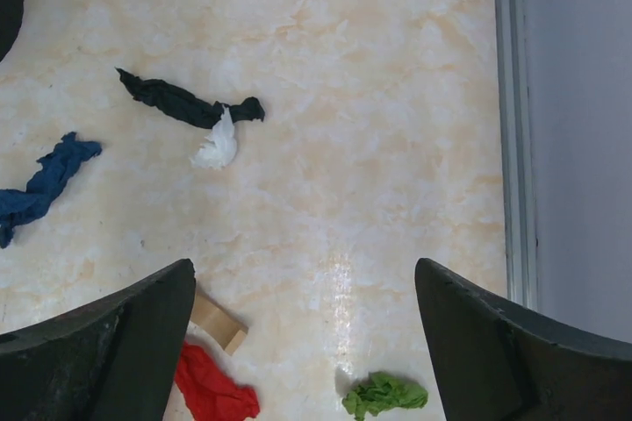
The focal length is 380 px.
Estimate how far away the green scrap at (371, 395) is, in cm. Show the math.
Actual size: about 8.3 cm
Opposite edges: (341, 402), (420, 385)
Size in the image = sqrt((420 - 341)^2 + (402 - 385)^2) = 81 px
Depth = focal length * actual size / size in the image = 380 * 8.3 / 81 = 38.9 cm
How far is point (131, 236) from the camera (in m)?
0.37
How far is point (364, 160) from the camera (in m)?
0.40
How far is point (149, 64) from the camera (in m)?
0.38
